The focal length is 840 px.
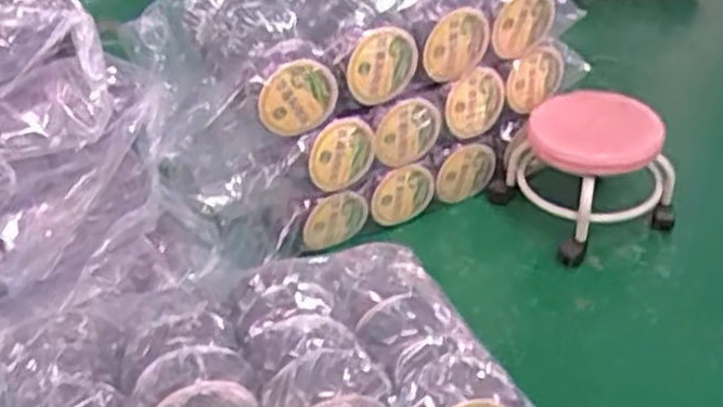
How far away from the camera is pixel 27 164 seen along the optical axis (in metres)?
1.36

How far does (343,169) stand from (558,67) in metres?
0.50

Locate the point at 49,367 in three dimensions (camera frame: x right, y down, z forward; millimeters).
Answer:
(-417, 219, 1106)

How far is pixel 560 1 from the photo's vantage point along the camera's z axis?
1621 millimetres

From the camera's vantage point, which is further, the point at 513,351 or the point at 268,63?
the point at 513,351

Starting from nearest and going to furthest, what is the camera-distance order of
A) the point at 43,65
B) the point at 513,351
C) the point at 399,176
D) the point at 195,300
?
the point at 195,300
the point at 43,65
the point at 513,351
the point at 399,176

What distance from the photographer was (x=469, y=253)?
5.916ft

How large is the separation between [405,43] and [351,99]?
0.14 m

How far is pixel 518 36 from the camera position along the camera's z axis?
1.68 m

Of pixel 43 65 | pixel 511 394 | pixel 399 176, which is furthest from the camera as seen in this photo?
pixel 399 176

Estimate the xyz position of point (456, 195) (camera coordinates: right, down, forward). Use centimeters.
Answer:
(20.5, -1.6, 181.5)

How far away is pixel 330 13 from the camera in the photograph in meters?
1.59

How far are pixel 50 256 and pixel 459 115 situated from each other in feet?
2.77

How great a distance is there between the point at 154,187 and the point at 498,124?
0.77 meters

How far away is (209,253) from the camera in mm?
1572

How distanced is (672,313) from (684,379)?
15.8 centimetres

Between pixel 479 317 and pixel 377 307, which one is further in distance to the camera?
pixel 479 317

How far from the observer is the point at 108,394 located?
110.2 cm

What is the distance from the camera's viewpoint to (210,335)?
1.17 meters

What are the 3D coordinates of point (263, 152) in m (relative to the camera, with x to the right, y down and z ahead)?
(-0.190, -0.099, 1.620)

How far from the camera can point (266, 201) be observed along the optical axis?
1670 millimetres

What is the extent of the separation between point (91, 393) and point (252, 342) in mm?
222

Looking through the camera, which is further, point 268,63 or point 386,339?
point 268,63
